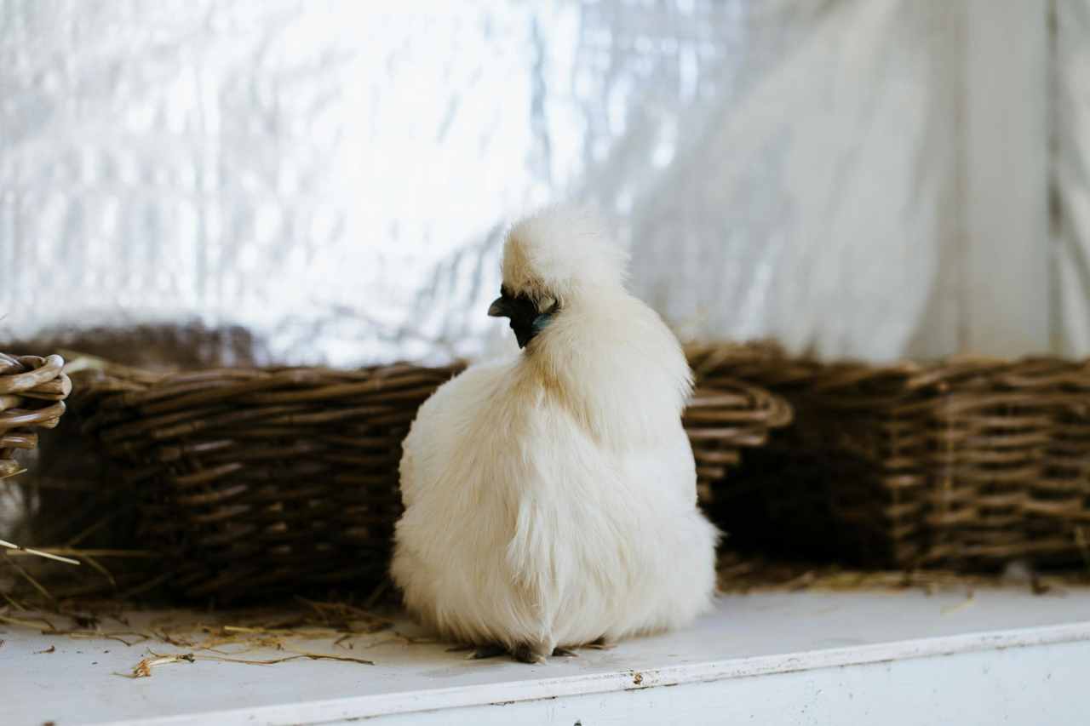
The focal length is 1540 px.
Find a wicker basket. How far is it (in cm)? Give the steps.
Position in the image: (302, 462)
Opposite edges: (128, 478), (787, 419)
Apparent span = √((787 − 128)² + (478 − 419)²) = 662 px
Physical span ≈ 46.0 cm
Depth = focal length × physical span ÷ apparent span = 1540 × 46.0 ÷ 662 = 107.0 cm
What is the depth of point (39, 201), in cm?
126.3
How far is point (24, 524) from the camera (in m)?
1.236
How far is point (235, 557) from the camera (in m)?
1.076
